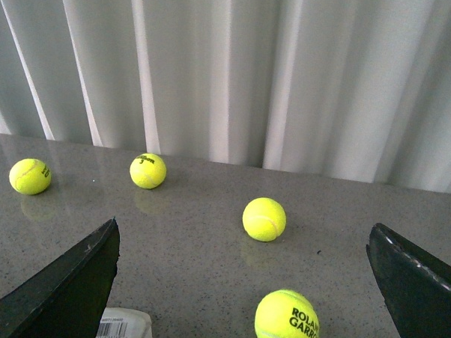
From the wrist camera view, is the tennis ball near column 286, row 315 on the gripper's left side?
=> Nope.
Distance the end effector must still advance to draw level with the tennis ball near column 286, row 315? A rough figure will do. Spell it out.
=> Four inches.
